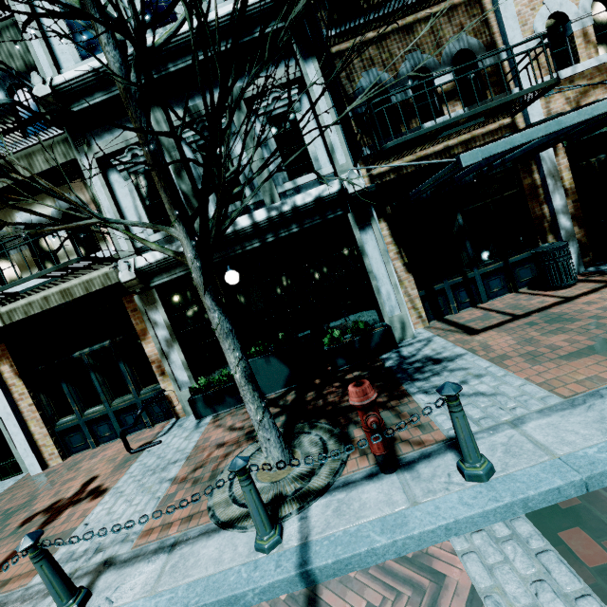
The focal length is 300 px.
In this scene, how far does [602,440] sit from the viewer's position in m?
2.58

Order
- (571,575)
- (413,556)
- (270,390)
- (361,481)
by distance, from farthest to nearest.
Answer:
(270,390), (361,481), (413,556), (571,575)

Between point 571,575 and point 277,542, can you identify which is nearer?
point 571,575

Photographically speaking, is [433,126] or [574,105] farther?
[574,105]

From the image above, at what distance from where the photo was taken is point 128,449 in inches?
239

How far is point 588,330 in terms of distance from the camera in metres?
4.40

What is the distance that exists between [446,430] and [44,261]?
8.97 meters

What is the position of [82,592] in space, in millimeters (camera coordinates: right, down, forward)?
(-2135, 2784, 2926)

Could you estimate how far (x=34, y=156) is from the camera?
6773 mm

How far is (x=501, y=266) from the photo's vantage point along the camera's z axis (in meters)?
7.11

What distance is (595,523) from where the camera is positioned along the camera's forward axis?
213 centimetres

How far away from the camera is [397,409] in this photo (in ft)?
13.8

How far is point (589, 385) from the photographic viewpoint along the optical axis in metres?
3.31

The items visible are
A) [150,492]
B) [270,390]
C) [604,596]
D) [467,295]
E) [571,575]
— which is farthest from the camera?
[467,295]

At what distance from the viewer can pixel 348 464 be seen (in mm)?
3482

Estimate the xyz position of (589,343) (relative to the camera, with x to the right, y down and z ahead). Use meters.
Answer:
(3.82, 0.54, 4.05)

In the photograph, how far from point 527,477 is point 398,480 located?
1.07 meters

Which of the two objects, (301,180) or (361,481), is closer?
(361,481)

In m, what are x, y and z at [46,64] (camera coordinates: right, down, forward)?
(-5.25, -4.88, 6.21)

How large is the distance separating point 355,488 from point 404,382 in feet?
7.09

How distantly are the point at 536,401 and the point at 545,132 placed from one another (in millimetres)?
3314

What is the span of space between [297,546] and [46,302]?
25.6 ft

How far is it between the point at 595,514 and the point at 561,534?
1.00 ft
